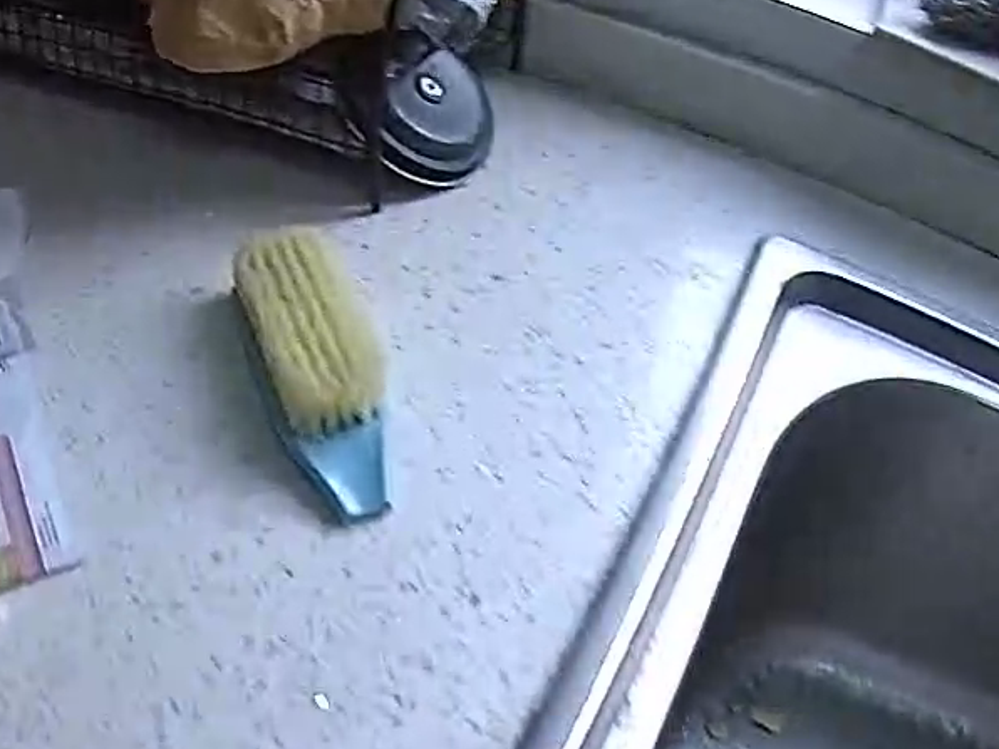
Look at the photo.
* **the scrub brush near (304,312) grasp width:** 1.6 inches
* **the scrub brush near (304,312) depth:** 13.0 inches
